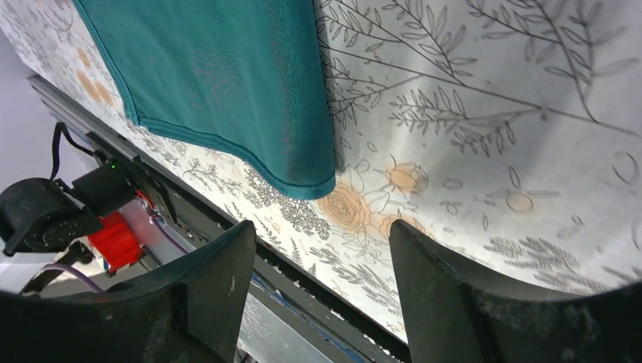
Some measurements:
the teal cloth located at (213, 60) left-right offset from the gripper axis	left 0.064 metres
the teal cloth forward separation from the jaw tips along the gripper's axis	0.095 metres
